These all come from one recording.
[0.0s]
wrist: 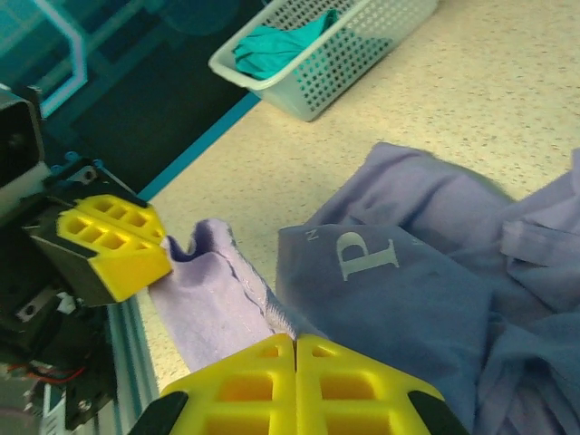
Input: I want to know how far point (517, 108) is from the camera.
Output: About 358 millimeters
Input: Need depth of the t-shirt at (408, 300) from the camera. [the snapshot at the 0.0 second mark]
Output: About 241 millimeters
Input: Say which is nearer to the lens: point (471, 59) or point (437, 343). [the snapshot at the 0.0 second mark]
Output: Point (437, 343)
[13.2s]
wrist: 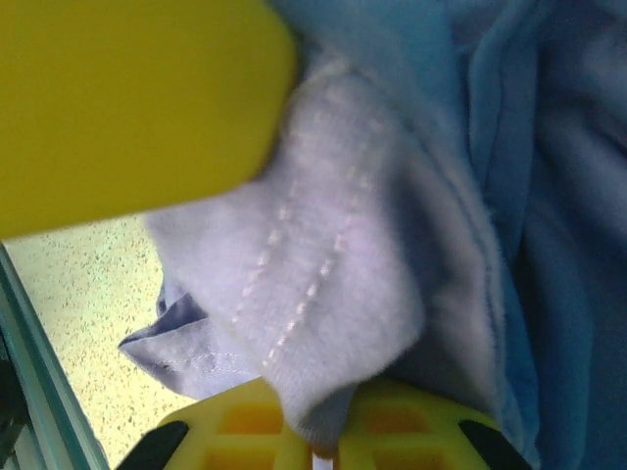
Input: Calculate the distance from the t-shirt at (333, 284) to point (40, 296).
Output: About 405 millimeters
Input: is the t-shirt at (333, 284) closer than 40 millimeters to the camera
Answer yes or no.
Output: No
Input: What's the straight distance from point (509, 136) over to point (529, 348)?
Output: About 59 millimeters
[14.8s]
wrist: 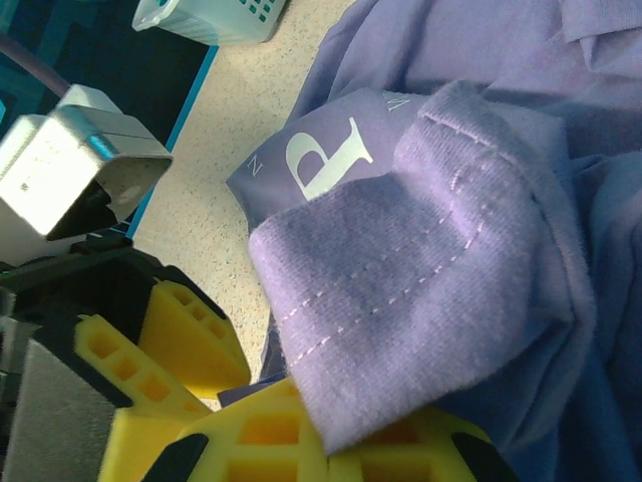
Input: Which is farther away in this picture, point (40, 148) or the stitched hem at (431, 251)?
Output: Point (40, 148)
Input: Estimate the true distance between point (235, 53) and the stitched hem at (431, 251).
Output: About 511 millimeters
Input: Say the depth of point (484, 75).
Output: About 179 millimeters
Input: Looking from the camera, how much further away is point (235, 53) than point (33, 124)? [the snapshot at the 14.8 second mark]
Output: About 370 millimeters
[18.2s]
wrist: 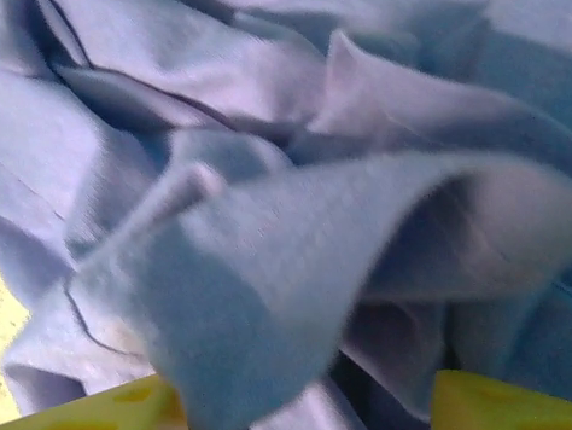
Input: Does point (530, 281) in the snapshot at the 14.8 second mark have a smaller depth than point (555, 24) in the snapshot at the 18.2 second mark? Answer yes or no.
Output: Yes
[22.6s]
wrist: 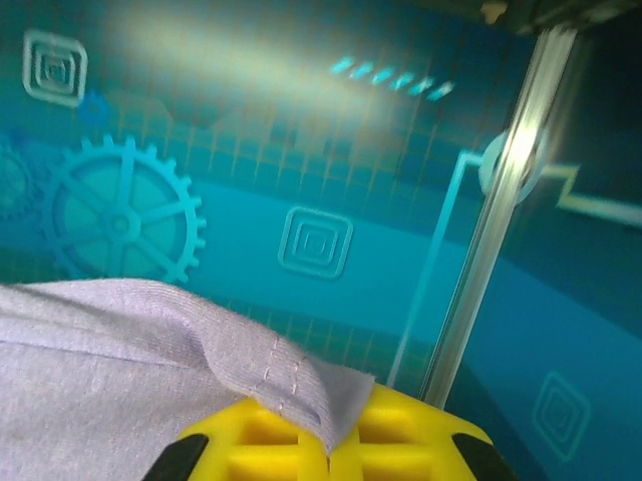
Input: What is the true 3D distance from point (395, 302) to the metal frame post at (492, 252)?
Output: About 182 millimeters
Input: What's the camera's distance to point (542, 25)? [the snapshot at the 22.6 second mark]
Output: About 557 millimeters
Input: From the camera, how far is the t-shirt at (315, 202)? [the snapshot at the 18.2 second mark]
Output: About 86 millimeters
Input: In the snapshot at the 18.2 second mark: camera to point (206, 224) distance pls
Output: About 97 millimeters
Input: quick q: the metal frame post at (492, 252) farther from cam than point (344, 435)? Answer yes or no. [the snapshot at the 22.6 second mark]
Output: Yes
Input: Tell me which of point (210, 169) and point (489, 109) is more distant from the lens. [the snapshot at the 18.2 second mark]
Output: Point (210, 169)
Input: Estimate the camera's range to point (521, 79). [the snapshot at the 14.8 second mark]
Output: About 159 millimeters
